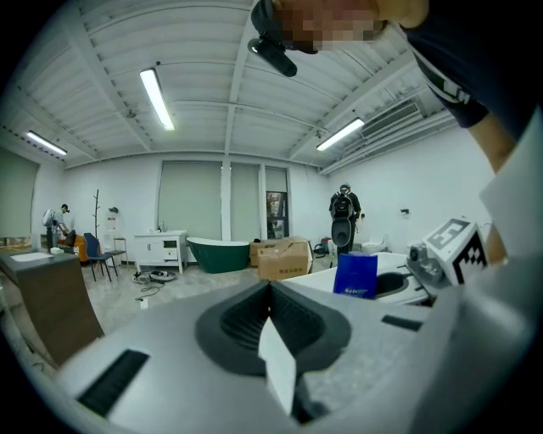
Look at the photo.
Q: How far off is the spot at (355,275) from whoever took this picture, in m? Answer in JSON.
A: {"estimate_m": 0.14}
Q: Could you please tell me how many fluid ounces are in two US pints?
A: There are 32 US fluid ounces in two US pints.
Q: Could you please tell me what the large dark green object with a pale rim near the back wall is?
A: It looks like a freestanding bathtub.
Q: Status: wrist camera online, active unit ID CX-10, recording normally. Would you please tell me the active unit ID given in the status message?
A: CX-10
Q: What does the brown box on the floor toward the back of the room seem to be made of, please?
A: Cardboard
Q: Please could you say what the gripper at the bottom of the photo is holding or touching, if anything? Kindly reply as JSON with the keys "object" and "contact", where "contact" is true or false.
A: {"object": "thin white strip or card", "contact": true}
